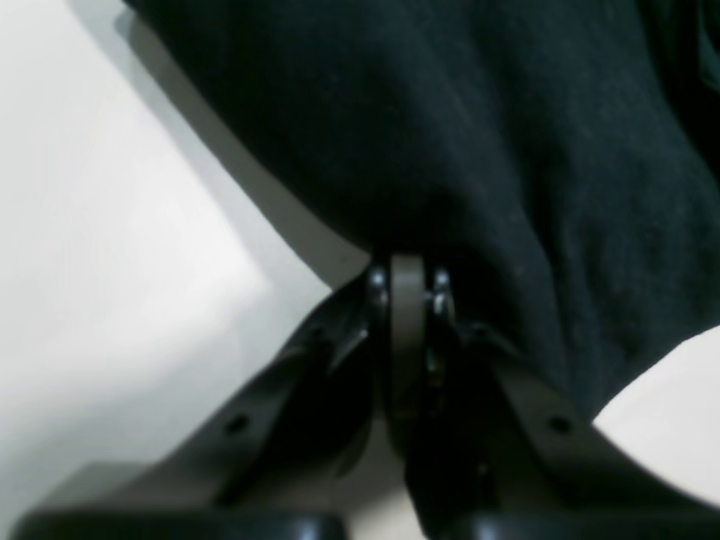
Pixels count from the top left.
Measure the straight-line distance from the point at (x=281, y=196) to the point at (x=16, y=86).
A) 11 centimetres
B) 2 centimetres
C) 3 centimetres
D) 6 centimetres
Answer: D
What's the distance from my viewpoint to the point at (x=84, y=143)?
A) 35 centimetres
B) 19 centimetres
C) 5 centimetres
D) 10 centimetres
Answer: D
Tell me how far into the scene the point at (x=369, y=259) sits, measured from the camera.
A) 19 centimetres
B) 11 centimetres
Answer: B
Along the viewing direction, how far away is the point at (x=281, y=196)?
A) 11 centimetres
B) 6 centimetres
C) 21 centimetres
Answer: A
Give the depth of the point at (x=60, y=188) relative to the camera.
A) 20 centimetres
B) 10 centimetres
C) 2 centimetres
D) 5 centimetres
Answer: B
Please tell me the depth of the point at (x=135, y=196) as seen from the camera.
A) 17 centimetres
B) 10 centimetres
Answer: B
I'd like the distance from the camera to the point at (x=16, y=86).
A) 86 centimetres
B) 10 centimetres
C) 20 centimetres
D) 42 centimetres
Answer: B
